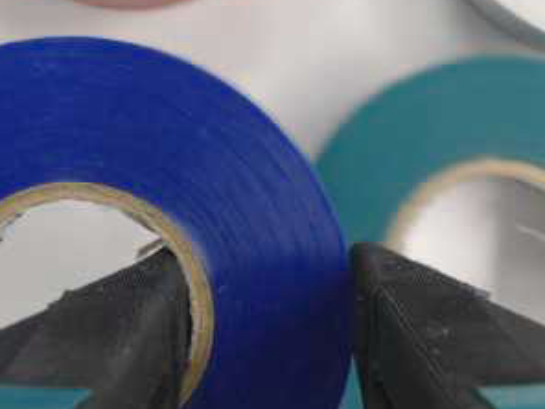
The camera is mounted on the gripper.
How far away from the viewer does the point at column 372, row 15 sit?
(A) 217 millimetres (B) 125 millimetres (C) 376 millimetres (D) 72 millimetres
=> A
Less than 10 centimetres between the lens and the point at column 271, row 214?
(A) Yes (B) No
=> B
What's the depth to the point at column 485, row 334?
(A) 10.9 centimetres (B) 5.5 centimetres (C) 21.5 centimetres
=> A
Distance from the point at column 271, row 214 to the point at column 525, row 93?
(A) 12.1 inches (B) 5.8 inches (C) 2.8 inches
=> C
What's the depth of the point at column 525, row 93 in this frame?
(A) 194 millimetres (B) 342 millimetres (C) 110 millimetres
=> A
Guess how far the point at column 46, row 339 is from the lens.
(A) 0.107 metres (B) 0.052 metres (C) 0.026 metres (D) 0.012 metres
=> A
